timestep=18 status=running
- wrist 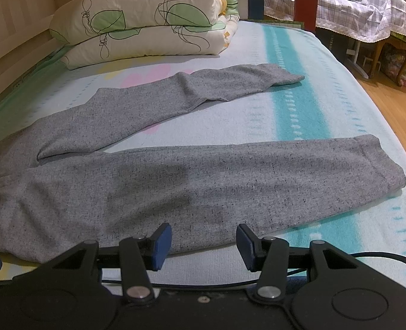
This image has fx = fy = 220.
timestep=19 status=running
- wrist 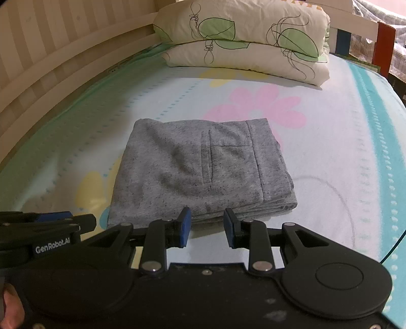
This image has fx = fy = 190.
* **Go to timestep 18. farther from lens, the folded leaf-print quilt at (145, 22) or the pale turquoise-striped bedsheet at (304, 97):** folded leaf-print quilt
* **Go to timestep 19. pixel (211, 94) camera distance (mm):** 516
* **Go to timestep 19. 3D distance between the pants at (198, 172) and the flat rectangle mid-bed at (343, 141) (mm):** 326
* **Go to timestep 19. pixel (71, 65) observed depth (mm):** 608
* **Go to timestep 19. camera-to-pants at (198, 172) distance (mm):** 274
